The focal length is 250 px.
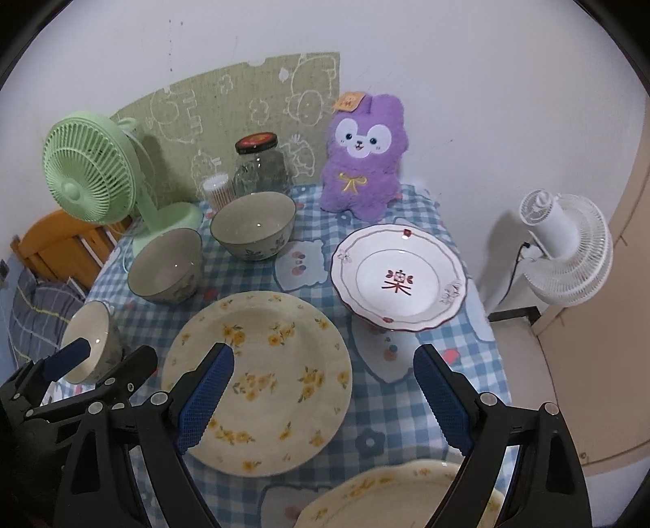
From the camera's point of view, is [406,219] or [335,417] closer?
[335,417]

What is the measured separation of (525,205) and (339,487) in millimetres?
584

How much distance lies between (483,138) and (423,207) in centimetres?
23.0

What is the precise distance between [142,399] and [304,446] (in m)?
0.223

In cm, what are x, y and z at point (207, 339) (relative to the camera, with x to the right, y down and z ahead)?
(-13.5, 7.1, 26.5)

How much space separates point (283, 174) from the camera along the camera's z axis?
405 mm

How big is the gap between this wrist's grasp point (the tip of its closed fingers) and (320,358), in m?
0.121

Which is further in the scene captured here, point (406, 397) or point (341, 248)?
point (341, 248)

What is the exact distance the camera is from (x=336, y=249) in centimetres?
33.0

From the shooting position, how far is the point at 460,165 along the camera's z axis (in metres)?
0.448

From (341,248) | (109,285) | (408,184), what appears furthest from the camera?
(408,184)

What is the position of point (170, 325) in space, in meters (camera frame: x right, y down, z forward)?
(-0.218, 0.066, 0.306)

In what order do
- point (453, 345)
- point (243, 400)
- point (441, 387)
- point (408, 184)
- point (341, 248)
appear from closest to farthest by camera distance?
point (441, 387) → point (243, 400) → point (453, 345) → point (341, 248) → point (408, 184)

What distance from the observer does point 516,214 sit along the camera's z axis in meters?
0.534

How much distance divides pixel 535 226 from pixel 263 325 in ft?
1.719

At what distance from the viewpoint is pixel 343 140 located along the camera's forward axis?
0.353 metres

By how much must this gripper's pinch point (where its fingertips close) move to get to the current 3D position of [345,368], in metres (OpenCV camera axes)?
(0.021, 0.049, 0.099)

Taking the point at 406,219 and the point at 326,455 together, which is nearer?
the point at 326,455

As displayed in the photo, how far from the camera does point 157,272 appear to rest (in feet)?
1.059

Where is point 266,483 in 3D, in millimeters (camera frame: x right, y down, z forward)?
(-55, 202, 180)

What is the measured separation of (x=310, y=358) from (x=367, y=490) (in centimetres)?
14.7

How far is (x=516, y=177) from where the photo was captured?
0.447m

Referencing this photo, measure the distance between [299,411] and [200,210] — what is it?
43.5 cm

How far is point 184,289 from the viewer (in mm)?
283

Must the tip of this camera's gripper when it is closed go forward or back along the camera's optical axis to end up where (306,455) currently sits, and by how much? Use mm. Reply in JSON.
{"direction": "forward", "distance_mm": 46}

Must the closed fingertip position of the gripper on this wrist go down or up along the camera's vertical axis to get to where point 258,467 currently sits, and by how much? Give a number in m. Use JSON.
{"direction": "down", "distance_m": 0.127}

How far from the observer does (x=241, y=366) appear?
0.260 metres
